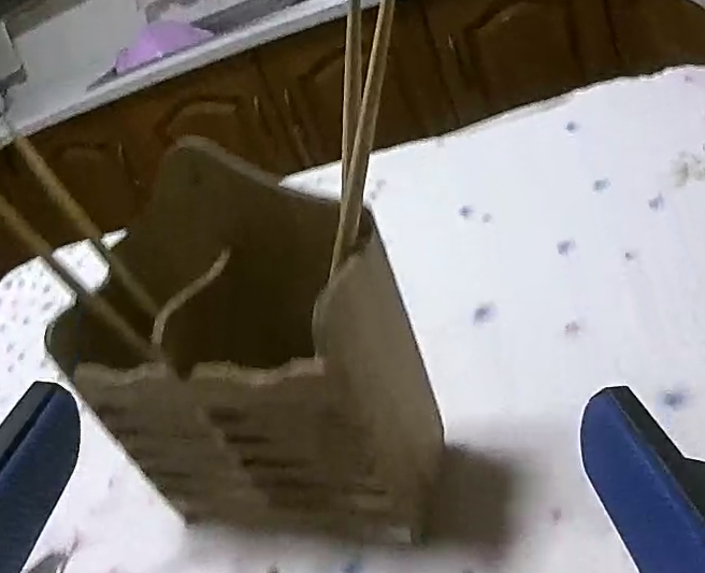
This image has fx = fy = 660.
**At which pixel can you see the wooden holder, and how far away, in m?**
(279, 377), 0.242 m

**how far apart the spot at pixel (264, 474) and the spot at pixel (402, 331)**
0.089 m.

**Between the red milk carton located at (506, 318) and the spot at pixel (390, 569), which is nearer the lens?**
Red milk carton not visible.

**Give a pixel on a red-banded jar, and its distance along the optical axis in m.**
Red-banded jar not found.

